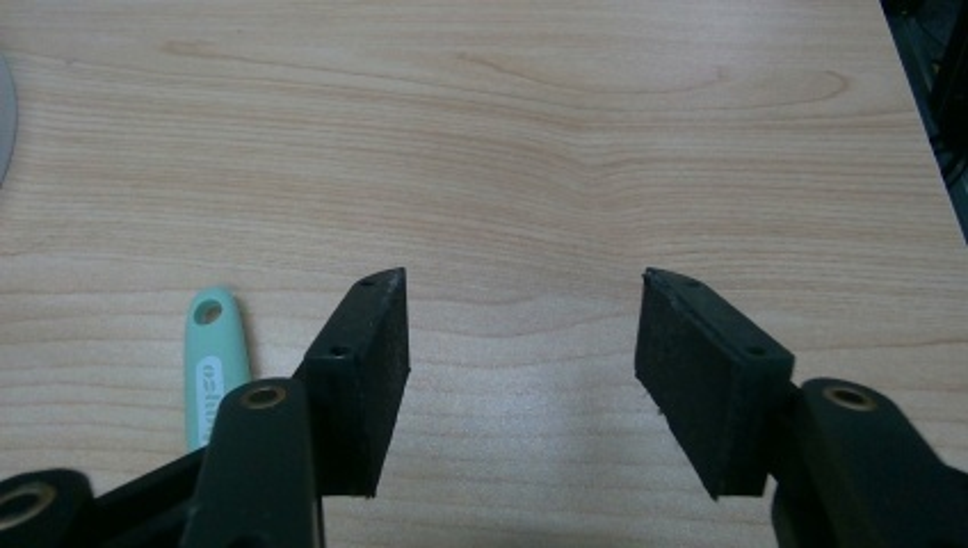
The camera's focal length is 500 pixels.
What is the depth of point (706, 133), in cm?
16.8
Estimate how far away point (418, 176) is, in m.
0.164
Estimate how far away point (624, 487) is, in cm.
12.4
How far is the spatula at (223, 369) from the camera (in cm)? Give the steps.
Physical size ≈ 1.7 cm
Endpoints: (183, 369), (249, 369)
Size in pixels = 249 − 183 = 66 px
Depth = focal length × physical size / size in pixels = 500 × 1.7 / 66 = 12.9 cm
